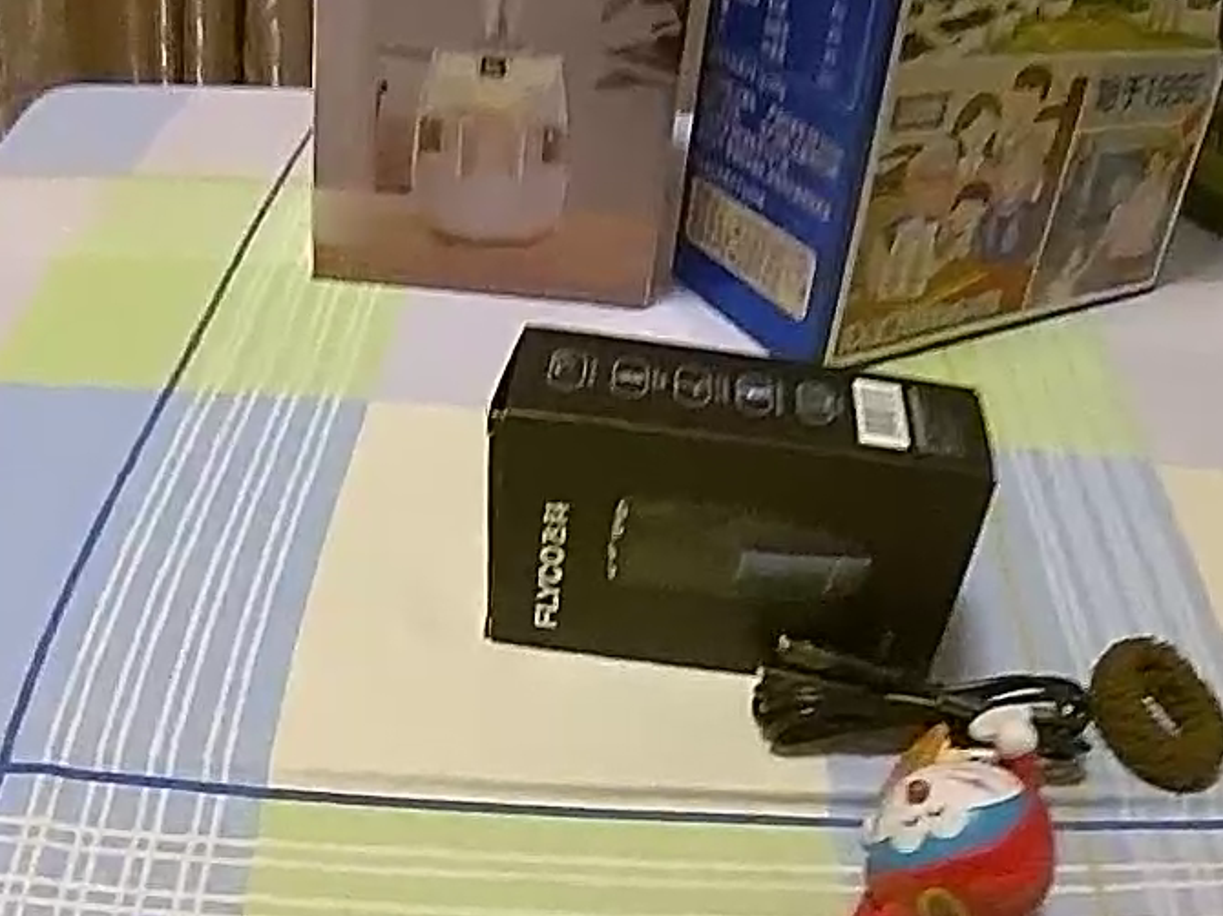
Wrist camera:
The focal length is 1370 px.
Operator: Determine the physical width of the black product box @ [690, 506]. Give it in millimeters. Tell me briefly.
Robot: The width of the black product box @ [690, 506] is 85 millimeters.
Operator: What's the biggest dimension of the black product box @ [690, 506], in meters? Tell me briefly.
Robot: The physical length of the black product box @ [690, 506] comes to roughly 0.126 meters.
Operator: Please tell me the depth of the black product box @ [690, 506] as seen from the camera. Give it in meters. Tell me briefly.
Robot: The black product box @ [690, 506] appears at a camera distance of 0.343 meters.
